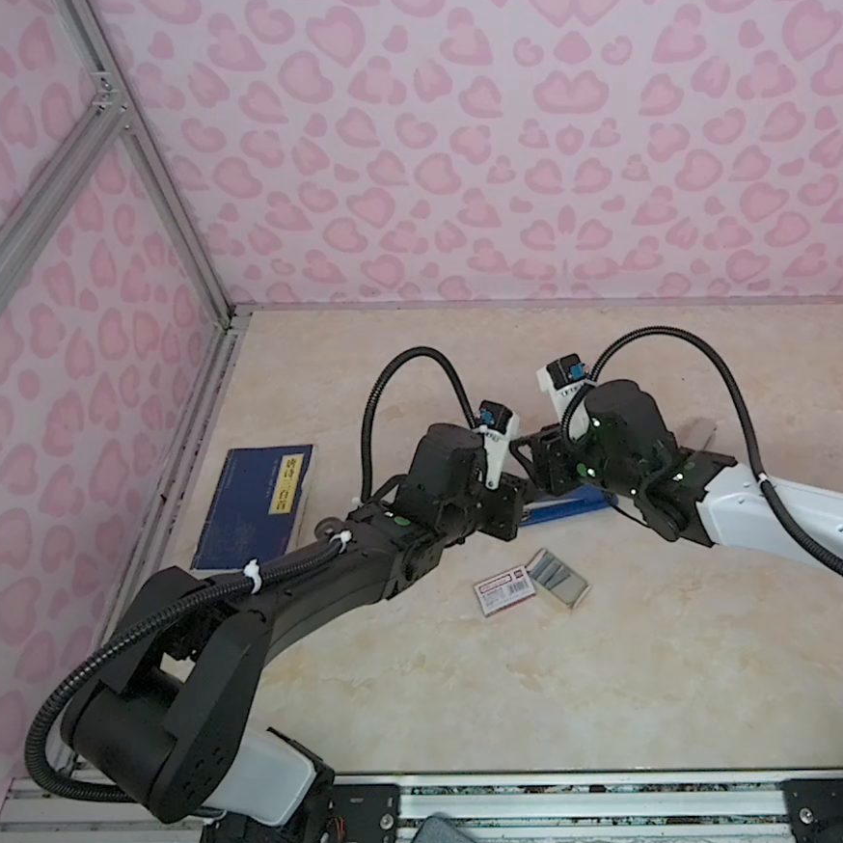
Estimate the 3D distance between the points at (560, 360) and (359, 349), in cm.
51.1
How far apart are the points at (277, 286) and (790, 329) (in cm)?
86.9
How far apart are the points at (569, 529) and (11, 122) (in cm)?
80.1
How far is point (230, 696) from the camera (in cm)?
44.2
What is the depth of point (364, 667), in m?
0.856
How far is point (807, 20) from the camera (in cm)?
91.4
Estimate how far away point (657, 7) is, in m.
0.898
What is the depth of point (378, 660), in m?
0.860
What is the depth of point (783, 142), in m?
1.036
